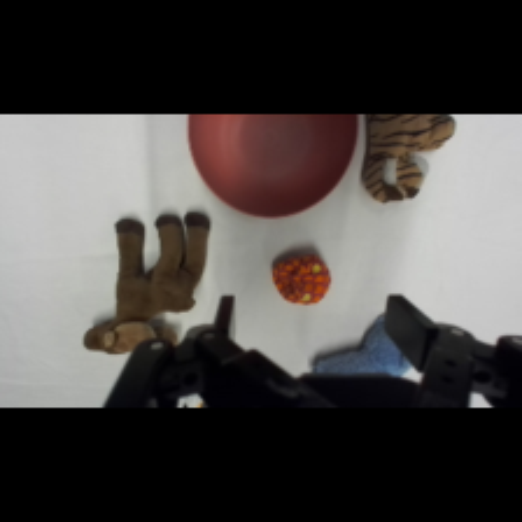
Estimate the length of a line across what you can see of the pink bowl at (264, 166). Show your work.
Actual size ≈ 16.4 cm
Edges: (196, 165), (348, 165)
Apparent size = 348 - 196 = 152 px
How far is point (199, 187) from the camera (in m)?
0.366
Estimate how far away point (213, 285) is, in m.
0.413
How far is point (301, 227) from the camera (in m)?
0.385
